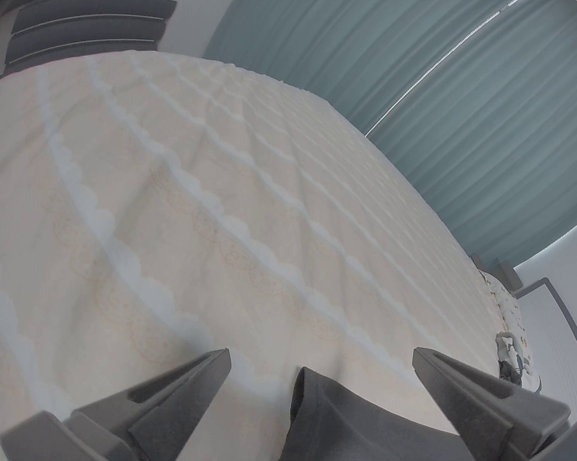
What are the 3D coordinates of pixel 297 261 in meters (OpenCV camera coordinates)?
(0.007, 0.026, 0.168)

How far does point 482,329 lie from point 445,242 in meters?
0.36

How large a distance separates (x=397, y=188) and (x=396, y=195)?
10.2 cm

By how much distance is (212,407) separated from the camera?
7.6 centimetres

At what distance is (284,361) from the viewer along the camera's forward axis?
0.11 m

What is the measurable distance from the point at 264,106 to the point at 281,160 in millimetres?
197

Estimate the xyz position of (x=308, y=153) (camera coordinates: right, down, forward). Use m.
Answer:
(0.032, -0.132, 0.333)

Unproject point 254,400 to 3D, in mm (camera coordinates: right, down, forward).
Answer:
(-22, 92, 87)

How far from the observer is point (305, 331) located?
131mm

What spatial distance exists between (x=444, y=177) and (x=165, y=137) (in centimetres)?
153.3

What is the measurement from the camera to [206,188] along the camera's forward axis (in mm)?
165

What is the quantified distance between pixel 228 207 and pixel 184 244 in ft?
0.17

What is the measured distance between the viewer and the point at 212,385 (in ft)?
0.24

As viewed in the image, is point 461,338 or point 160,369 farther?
point 461,338

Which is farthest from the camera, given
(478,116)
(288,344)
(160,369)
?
(478,116)

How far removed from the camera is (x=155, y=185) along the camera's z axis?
0.459 ft

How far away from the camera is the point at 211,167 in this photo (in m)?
0.18

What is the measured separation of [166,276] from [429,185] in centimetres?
154.9

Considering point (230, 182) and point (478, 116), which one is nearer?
point (230, 182)

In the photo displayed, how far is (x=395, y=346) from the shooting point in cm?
16.4

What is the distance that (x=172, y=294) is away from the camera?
10.4 cm

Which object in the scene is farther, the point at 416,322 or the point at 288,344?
the point at 416,322

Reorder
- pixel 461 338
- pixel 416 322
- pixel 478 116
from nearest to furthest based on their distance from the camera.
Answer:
pixel 416 322, pixel 461 338, pixel 478 116
